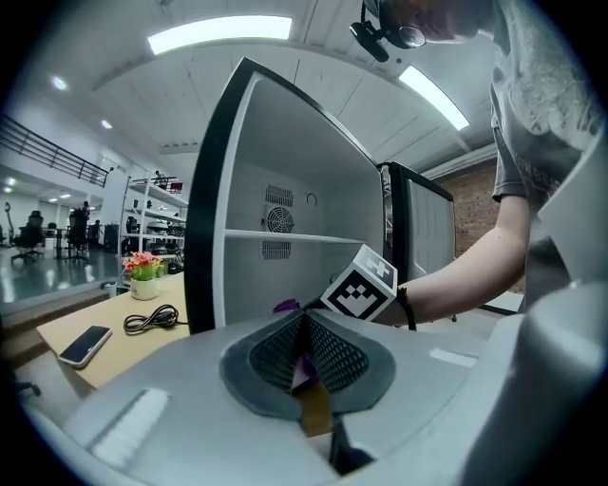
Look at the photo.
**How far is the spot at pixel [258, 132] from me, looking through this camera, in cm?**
~21.3 cm

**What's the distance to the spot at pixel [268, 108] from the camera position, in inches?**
~6.3 in

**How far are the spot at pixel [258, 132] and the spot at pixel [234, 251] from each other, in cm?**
~24.3 cm

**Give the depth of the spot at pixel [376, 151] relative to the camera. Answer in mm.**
~2383 mm

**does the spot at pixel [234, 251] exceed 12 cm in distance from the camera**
Yes

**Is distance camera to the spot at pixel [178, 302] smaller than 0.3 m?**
No

